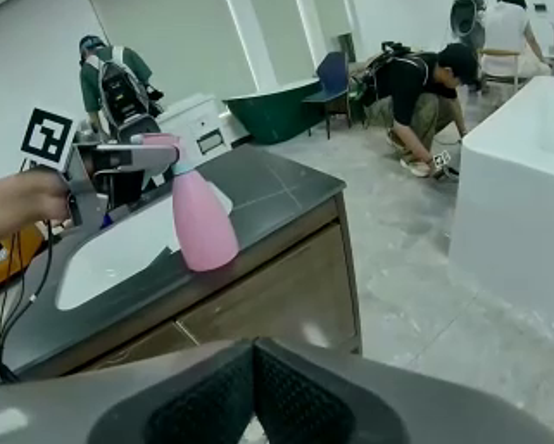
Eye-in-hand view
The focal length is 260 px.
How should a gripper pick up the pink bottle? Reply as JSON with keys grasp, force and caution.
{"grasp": "close around the body or neck, keeping the bottle upright", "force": "light to moderate, since the body may flex", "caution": "avoid pressing the trigger, and wait until the other gripper is clear"}
What's the range from the camera to the surface at [194, 50] (meters)?
about 2.897 m
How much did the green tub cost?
Can't tell from the photo.
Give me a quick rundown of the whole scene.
It's a bright room with a grey tiled floor, where a dark countertop with a white sink sits in front of the camera and a hand-held gripper with a black-and-white marker is at a pink bottle. Behind it, a person with a backpack stands near a green tub, another in a black cap bends toward the floor, and someone in white is partly visible at the top right.
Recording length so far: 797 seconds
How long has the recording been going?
It has been recording for 797 seconds.
